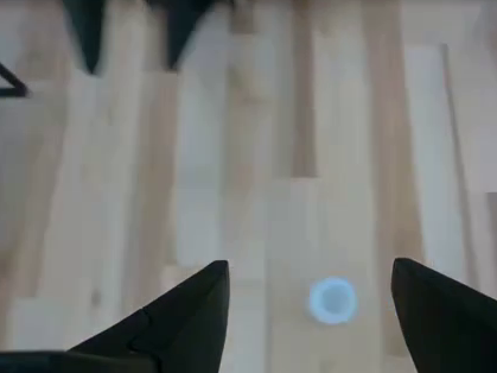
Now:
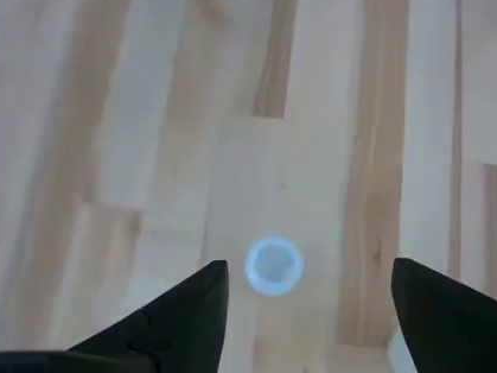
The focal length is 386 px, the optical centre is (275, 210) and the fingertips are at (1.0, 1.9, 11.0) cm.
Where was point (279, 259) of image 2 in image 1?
[338, 295]
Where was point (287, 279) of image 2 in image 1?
[345, 310]
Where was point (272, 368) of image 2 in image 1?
out of view
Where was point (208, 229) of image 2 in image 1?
[269, 276]
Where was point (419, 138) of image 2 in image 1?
[430, 178]
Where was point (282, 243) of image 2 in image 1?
[337, 282]
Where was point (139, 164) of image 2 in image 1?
[207, 229]
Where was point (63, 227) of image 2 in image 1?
[153, 287]
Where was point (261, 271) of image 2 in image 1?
[325, 306]
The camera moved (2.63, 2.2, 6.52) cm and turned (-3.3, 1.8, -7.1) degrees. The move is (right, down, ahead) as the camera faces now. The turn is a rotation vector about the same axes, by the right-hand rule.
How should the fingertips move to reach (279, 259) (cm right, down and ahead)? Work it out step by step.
In image 1: (338, 295)
Lens distortion: small
Without the rotation = (338, 295) rotated by (3.3, -1.8, 7.1) degrees = (316, 278)
Disparity in x = 316 - 279 = 37 px
Pixels from centre = 316 - 275 = 41 px
Depth = (focal length * move right - pixels from centre * move ahead) / disparity = (386 * 2.63 - 41 * 6.52) / 37 = (1015.18 - 267.32) / 37 = 747.86 / 37 = 20.2 cm
Right of the camera = (x - centre x) * depth / focal length = (279 - 275) * 20.2 / 386 = 0.2 cm
Down from the camera = (y - centre y) * depth / focal length = (259 - 210) * 20.2 / 386 = 2.6 cm
From the fingertips = (right, down, depth) - fingertips = (0.2, 2.6, 20.2) - (1.0, 1.9, 11.0) = (-0.8, 0.7, 9.2) cm
Between the fingers? no
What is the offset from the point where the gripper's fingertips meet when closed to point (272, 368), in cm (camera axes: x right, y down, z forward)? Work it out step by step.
In image 1: out of view, so can't triangulate
Depth by eye: about 24.6 cm
Right of the camera = (x - centre x) * depth / focal length = (272 - 275) * 24.6 / 386 = -0.2 cm
Down from the camera = (y - centre y) * depth / focal length = (368 - 210) * 24.6 / 386 = 10.1 cm
From the fingertips = (right, down, depth) - fingertips = (-0.2, 10.1, 24.6) - (1.0, 1.9, 11.0) = (-1.2, 8.2, 13.6) cm
Between the fingers? no
